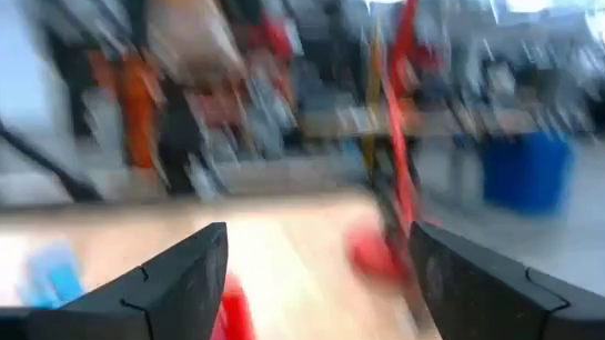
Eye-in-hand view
(1) Is the spot at (97, 266) farther from the camera than the spot at (551, 155)? Reply YES or NO.
Solution: NO.
(2) Is the spot at (503, 67) farther from the camera than the spot at (437, 316)? Reply YES or NO.
Solution: YES.
(3) Is the spot at (596, 230) farther from the camera than the spot at (381, 286)? Reply YES or NO.
Solution: YES.
